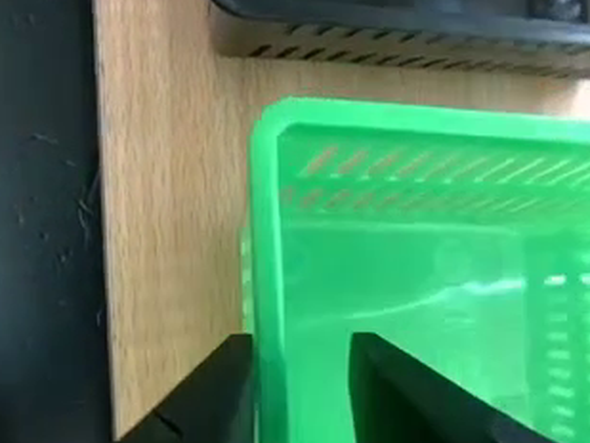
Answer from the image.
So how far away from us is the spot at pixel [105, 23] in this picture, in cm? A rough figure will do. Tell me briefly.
Approximately 16 cm.

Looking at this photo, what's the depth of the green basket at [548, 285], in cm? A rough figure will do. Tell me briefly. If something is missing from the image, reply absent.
20 cm or so.

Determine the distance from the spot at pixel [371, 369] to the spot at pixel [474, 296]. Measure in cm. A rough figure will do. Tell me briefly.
Estimated: 11 cm.

